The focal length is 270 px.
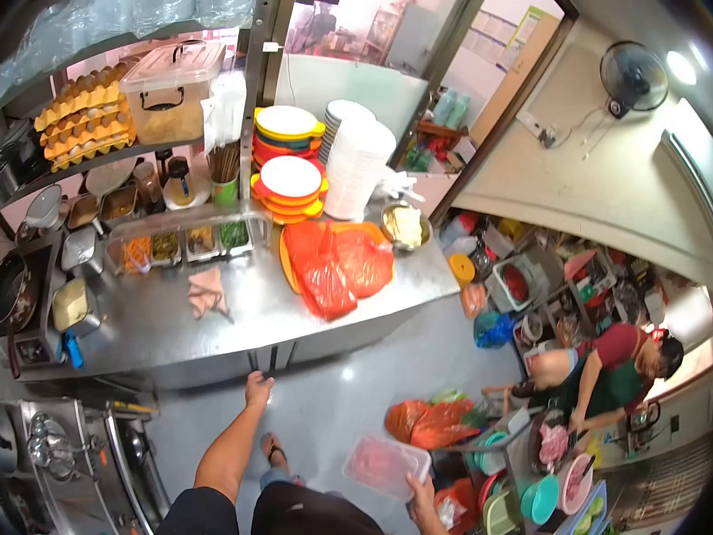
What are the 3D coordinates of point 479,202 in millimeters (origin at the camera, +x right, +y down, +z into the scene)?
(852, -451, 1729)

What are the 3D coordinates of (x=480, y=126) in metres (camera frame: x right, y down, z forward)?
(1.159, -1.305, 2.089)

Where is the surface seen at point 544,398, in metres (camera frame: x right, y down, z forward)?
(0.992, 0.665, 1.051)

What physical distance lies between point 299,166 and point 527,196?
1372mm

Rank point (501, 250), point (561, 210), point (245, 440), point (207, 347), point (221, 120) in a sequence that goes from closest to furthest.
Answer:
point (245, 440) < point (221, 120) < point (207, 347) < point (561, 210) < point (501, 250)

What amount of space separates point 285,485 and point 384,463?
362 millimetres

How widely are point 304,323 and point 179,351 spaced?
37.1 cm

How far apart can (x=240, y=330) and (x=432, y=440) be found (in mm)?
1076

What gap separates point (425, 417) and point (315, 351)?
0.710 metres

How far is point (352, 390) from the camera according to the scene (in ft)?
4.912

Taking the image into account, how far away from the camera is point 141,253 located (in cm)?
64.9

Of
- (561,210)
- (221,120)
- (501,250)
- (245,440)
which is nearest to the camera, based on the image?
(245,440)

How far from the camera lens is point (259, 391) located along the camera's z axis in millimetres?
613

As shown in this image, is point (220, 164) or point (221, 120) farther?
point (220, 164)

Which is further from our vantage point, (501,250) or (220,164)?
(501,250)

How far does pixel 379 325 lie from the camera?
1573 millimetres

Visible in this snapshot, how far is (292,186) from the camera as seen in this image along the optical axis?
772 millimetres

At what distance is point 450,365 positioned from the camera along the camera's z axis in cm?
166.6

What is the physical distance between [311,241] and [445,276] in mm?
522

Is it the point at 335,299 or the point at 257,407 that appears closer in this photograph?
the point at 257,407

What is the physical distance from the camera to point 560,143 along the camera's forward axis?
110.8cm

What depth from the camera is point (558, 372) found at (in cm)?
95.0

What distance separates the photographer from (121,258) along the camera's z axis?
0.622m
